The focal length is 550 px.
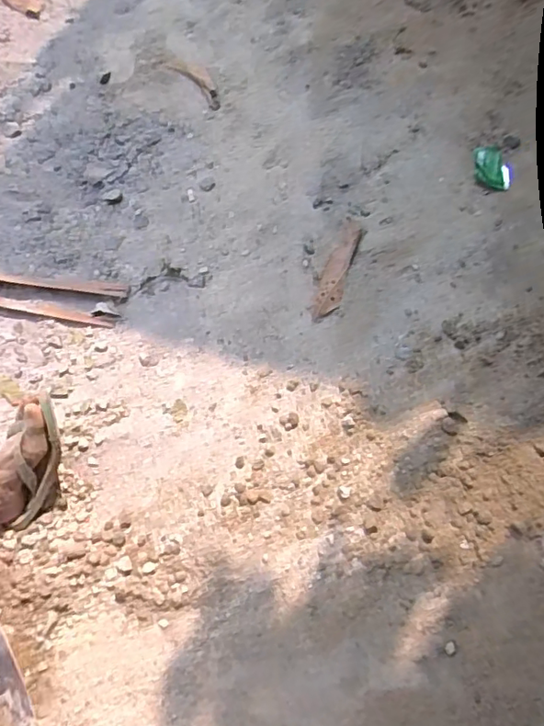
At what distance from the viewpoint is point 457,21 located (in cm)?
132.3

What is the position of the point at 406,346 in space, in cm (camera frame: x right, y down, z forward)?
(24.2, -2.9, 99.5)

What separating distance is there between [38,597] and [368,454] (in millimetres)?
582

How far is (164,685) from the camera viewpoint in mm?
859

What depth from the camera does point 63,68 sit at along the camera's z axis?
1339mm

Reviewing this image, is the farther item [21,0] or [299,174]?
[21,0]

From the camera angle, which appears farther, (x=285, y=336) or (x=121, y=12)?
(x=121, y=12)

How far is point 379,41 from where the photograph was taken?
1.321 meters

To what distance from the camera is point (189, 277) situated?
1115 mm

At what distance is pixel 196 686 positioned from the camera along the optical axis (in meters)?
0.854

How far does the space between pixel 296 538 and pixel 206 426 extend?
0.809 ft

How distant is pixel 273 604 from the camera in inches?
34.54

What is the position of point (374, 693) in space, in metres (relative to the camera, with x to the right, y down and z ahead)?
(0.152, 0.490, 0.821)

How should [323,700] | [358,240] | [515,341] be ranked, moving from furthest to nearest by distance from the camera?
[358,240] → [515,341] → [323,700]

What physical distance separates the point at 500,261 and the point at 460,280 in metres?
0.081

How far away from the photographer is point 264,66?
133.0cm

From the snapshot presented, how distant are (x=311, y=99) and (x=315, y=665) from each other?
1.154 metres

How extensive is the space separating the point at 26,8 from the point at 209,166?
0.712 meters

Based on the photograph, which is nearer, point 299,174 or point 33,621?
point 33,621

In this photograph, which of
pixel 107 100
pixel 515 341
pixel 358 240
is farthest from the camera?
pixel 107 100

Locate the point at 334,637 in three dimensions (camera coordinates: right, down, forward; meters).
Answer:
(0.097, 0.423, 0.852)

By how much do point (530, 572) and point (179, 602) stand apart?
0.548 m

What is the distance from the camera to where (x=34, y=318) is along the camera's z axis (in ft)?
3.544
